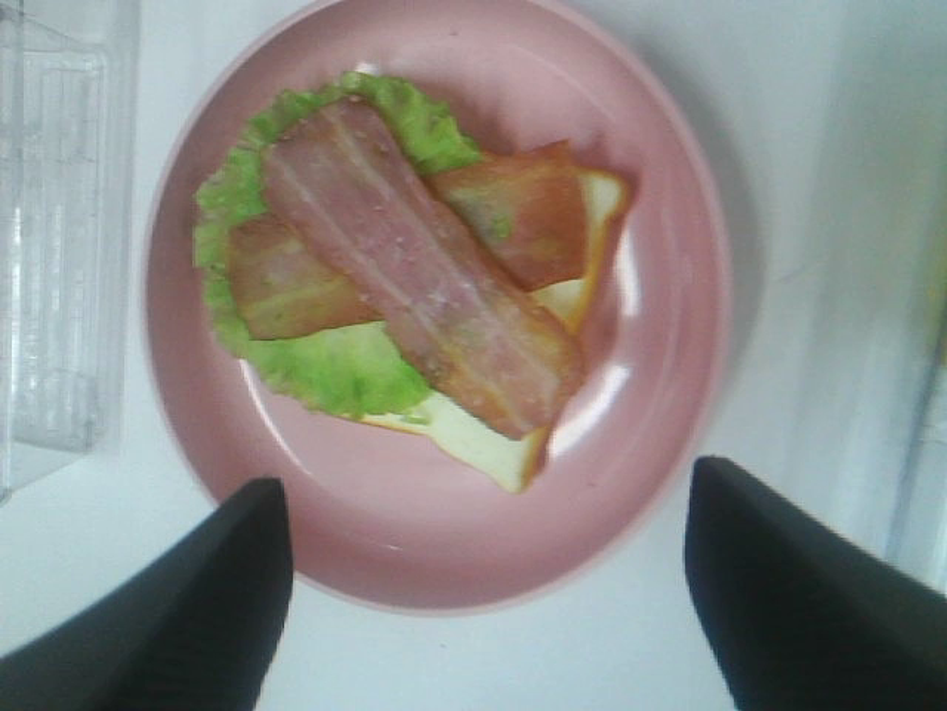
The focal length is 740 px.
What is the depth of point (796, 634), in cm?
8.4
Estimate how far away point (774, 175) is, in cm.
23.6
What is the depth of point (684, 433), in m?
0.224
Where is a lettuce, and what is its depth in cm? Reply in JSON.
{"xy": [346, 371], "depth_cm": 25.7}
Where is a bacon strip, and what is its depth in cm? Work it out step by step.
Location: (484, 344)
Edges: (295, 128), (551, 421)
Size in the image = sqrt((551 - 295)^2 + (421 - 128)^2) = 389 px
True size: about 13.1 cm
Distance from the camera = focal length * true size / size in the image = 740 * 13.1 / 389 = 24.9 cm
